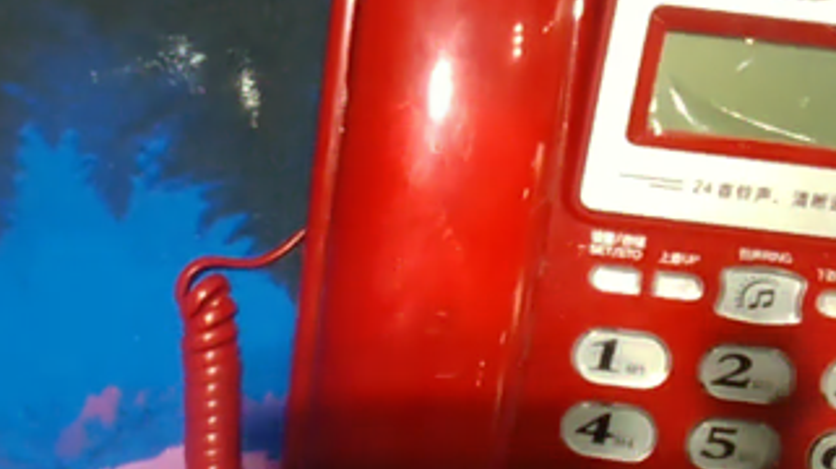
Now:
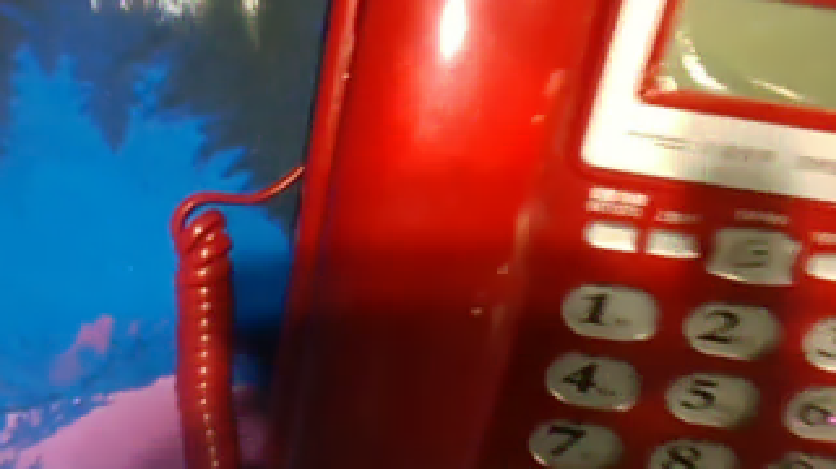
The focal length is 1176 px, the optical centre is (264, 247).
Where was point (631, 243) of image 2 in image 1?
[635, 286]
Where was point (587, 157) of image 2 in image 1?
[584, 201]
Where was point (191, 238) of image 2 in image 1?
[195, 302]
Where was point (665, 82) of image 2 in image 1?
[654, 123]
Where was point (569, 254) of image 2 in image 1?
[573, 299]
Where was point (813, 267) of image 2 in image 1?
[822, 305]
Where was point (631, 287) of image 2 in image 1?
[640, 332]
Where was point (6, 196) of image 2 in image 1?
[11, 269]
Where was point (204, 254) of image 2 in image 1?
[209, 318]
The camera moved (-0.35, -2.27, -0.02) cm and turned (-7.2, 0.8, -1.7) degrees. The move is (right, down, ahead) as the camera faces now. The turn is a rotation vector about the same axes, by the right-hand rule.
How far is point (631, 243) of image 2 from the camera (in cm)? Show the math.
Same point in image 1: (635, 286)
Lens distortion: small
Corrected for the turn = (635, 286) rotated by (7.2, -0.8, 1.7) degrees = (619, 149)
Disparity in y = 149 - 243 = -94 px
Pixels from centre = 149 - 247 = -98 px
Depth = (focal length * move down - pixels from centre * move ahead) / disparity = (1176 * (-2.27) - (-98) * (-0.02)) / (-94) = (-2669.52 - 1.96) / (-94) = -2671.48 / (-94) = 28.4 cm
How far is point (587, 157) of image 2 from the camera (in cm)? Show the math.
Same point in image 1: (584, 201)
Lens distortion: small
Corrected for the turn = (584, 201) rotated by (7.2, -0.8, 1.7) degrees = (574, 61)
Disparity in y = 61 - 157 = -96 px
Pixels from centre = 61 - 247 = -186 px
Depth = (focal length * move down - pixels from centre * move ahead) / disparity = (1176 * (-2.27) - (-186) * (-0.02)) / (-96) = (-2669.52 - 3.72) / (-96) = -2673.24 / (-96) = 27.8 cm
